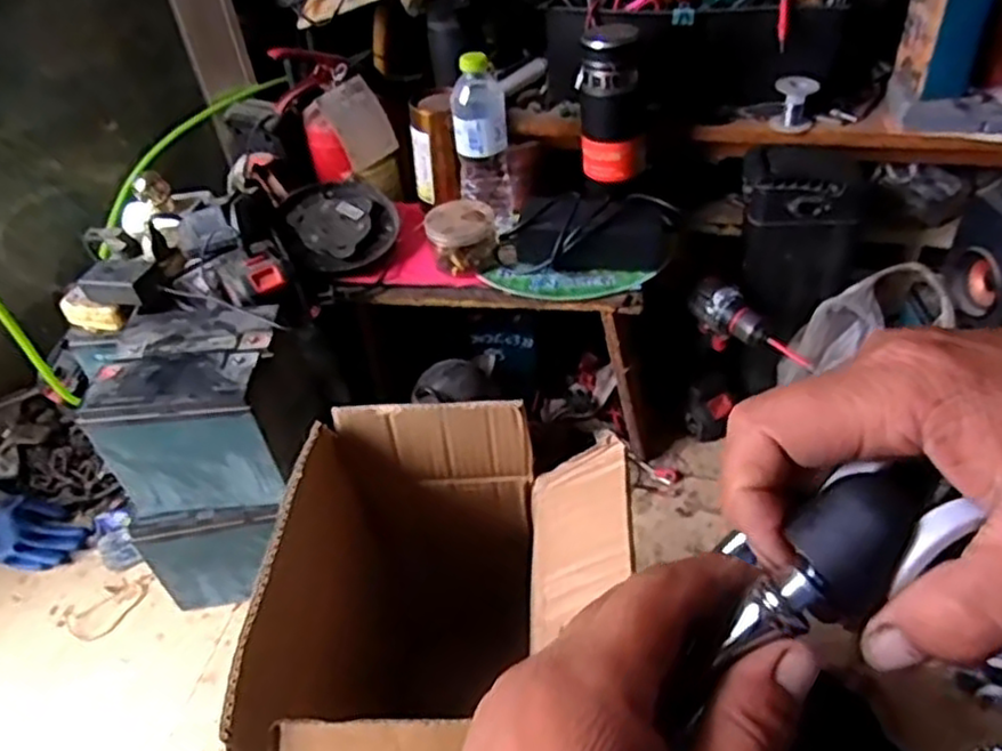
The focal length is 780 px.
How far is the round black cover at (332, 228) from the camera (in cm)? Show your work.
Endpoints: (278, 222), (401, 222)
Actual span ≈ 16.0 cm
Span in pixels = 401 - 278 = 123 px
Distance from the camera = focal length * actual span / span in pixels = 780 * 16.0 / 123 = 101.5 cm
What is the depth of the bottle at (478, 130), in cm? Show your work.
Endpoints: (481, 52), (498, 231)
Actual span ≈ 22.2 cm
Span in pixels = sqrt((498 - 481)^2 + (231 - 52)^2) = 180 px
Distance from the camera = focal length * actual span / span in pixels = 780 * 22.2 / 180 = 96.2 cm
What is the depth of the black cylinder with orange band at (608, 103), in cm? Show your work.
Endpoints: (605, 23), (614, 184)
Actual span ≈ 19.4 cm
Span in pixels = sqrt((614 - 605)^2 + (184 - 23)^2) = 161 px
Distance from the camera = focal length * actual span / span in pixels = 780 * 19.4 / 161 = 94.0 cm
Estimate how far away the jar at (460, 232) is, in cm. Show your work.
Endpoints: (460, 198), (460, 275)
Actual span ≈ 9.5 cm
Span in pixels = 275 - 198 = 77 px
Distance from the camera = focal length * actual span / span in pixels = 780 * 9.5 / 77 = 96.2 cm
